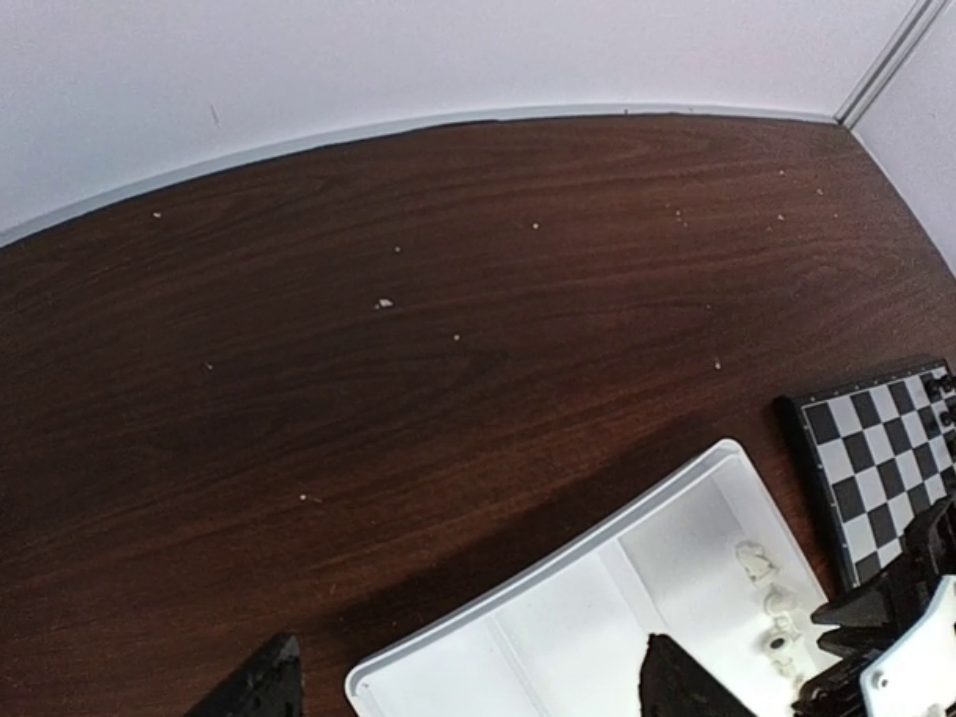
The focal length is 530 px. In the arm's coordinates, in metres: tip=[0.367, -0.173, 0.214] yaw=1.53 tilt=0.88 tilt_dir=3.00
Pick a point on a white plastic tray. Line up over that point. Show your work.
White plastic tray: at (528, 670)
Where the gripper would land: (430, 642)
Offset right in the picture: about 0.057 m
Offset up in the picture: about -0.018 m
Picture right, in the arm's axes = (cos(yaw), sin(yaw)) = (cos(1.53), sin(1.53)) = (0.041, 0.999)
Picture up, in the arm's axes = (-sin(yaw), cos(yaw)) = (-0.999, 0.041)
Move = offset right * picture right + offset up * picture up = 0.057 * (0.041, 0.999) + (-0.018) * (-0.999, 0.041) = (0.020, 0.056) m
Target = tip + move = (0.367, -0.173) + (0.020, 0.056) = (0.387, -0.117) m
Distance to move = sqrt(0.020^2 + 0.056^2) = 0.059 m
Lined up to begin with (within 0.02 m)? 0.059 >= 0.02, so no
